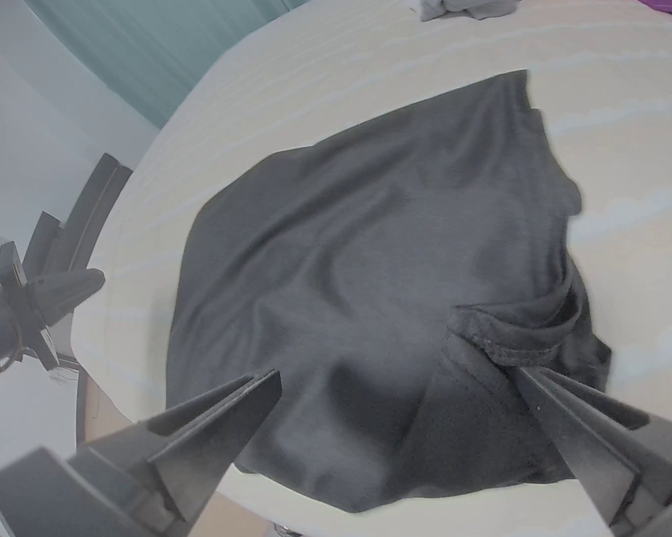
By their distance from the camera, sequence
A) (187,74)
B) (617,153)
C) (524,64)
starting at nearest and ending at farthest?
(617,153) < (524,64) < (187,74)

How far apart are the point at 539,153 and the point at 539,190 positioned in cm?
2.5

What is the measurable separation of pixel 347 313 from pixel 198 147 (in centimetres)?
46.0

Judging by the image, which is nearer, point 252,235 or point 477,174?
point 477,174

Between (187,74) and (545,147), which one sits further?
(187,74)

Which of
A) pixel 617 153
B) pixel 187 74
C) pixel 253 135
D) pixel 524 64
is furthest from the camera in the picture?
pixel 187 74

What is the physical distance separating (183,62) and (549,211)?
2.251 metres

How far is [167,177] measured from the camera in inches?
18.15

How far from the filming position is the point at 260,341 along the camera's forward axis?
149 mm

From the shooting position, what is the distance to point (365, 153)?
0.162 m

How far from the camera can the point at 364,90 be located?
0.762 ft

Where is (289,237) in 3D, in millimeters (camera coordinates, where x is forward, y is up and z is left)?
(172, 20, 31)

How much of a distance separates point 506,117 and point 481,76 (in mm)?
94

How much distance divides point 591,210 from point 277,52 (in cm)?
66.7

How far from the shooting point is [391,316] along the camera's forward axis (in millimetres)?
119

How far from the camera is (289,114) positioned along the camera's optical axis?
11.40 inches

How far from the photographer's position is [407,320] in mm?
115

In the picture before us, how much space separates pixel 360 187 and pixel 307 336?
9.5 cm

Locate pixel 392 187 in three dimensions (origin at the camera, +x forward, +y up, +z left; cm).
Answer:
(14.5, 4.8, -3.2)

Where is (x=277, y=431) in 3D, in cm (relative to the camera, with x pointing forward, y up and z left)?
(12.0, -8.1, 3.2)

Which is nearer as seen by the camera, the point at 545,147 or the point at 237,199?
the point at 545,147

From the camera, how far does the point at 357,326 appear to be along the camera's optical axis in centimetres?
12.6

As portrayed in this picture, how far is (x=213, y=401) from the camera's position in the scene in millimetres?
74
